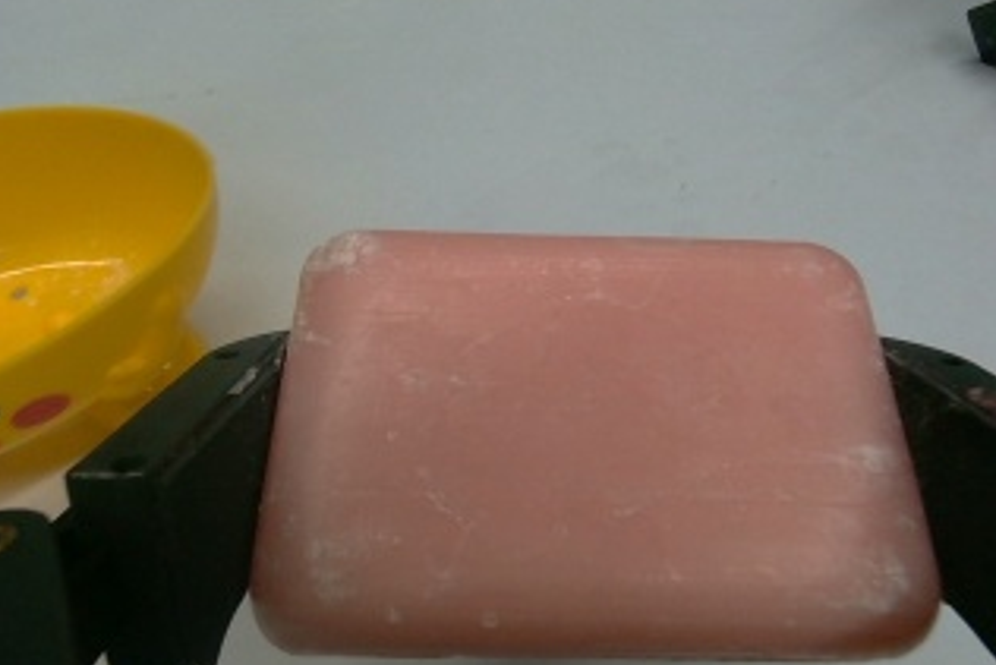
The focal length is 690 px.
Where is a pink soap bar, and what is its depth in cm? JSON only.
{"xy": [587, 474], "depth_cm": 7.4}
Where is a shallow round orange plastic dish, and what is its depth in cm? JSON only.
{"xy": [26, 215], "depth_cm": 16.1}
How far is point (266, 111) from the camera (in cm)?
23.5
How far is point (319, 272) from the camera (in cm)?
8.5
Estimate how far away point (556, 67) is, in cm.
25.2
